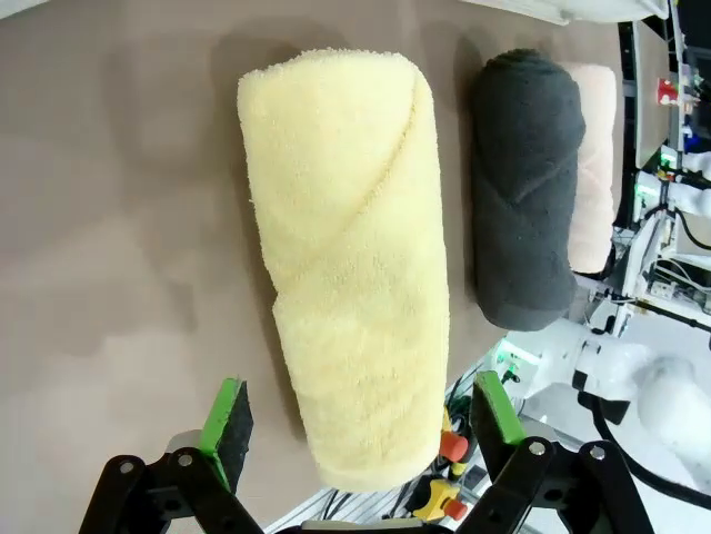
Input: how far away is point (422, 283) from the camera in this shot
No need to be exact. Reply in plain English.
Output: The z-distance from the camera to point (422, 283) is 16cm.
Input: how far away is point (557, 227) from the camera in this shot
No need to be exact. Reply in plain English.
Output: The z-distance from the camera to point (557, 227) is 26cm.
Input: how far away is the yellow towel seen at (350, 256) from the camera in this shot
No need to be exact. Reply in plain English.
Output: The z-distance from the camera to the yellow towel seen at (350, 256) is 14cm.
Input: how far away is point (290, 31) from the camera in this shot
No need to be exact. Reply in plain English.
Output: The z-distance from the camera to point (290, 31) is 17cm.
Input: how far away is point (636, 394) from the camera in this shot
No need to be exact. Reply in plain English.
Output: The z-distance from the camera to point (636, 394) is 52cm.
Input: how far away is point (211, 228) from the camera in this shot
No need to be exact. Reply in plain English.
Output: The z-distance from the camera to point (211, 228) is 17cm.
